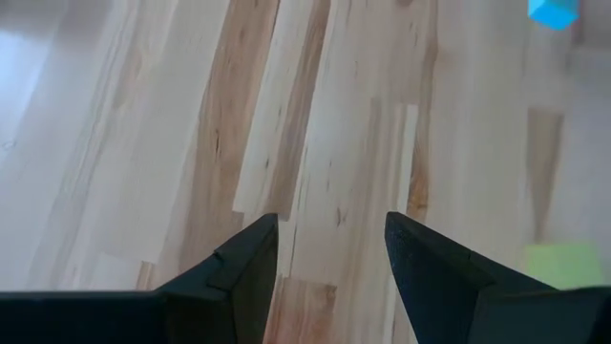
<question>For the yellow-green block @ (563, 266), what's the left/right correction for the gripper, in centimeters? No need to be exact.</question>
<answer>Right 19 cm.</answer>
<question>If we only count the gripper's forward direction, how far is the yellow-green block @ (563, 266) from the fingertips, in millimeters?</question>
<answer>~102 mm.</answer>
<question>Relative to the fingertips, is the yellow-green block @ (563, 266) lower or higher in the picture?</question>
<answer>Lower.</answer>
